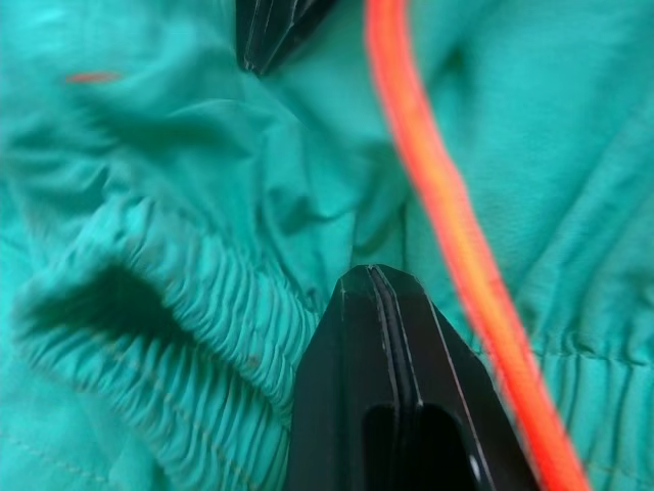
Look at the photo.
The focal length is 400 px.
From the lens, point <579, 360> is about 0.079m away.
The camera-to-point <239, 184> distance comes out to 0.092m.
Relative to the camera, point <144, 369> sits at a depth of 0.072m.
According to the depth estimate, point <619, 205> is 0.076m from the camera.
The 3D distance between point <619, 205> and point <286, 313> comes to 0.070m.
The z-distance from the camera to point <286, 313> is 0.087m.
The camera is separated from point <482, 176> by 0.086m.
